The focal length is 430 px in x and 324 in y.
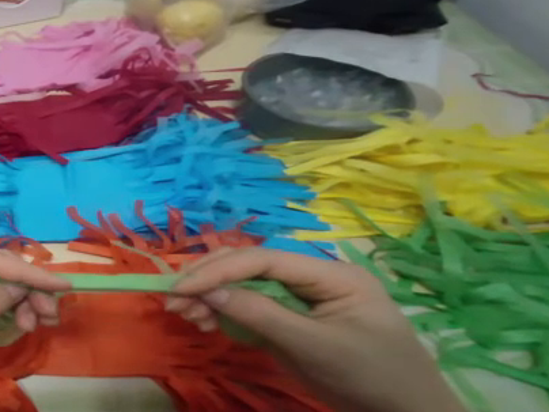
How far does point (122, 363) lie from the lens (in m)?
0.35

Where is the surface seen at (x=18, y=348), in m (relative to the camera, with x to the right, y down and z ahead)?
(-0.164, 0.151, 0.307)

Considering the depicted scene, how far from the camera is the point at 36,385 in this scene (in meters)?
0.32

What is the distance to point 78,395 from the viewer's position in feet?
1.09

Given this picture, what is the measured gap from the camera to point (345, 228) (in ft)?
1.82

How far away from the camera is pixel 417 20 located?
848 millimetres

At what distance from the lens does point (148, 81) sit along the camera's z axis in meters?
0.52

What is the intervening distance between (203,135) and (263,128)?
4.44 inches

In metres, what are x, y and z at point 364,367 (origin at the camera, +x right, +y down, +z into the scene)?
(0.031, 0.088, 0.244)

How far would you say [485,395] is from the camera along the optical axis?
0.50 m

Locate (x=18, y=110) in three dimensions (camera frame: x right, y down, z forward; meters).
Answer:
(-0.257, -0.154, 0.473)

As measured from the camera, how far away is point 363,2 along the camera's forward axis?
815 millimetres

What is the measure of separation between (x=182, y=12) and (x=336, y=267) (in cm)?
51.4

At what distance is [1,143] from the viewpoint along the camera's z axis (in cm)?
43.5
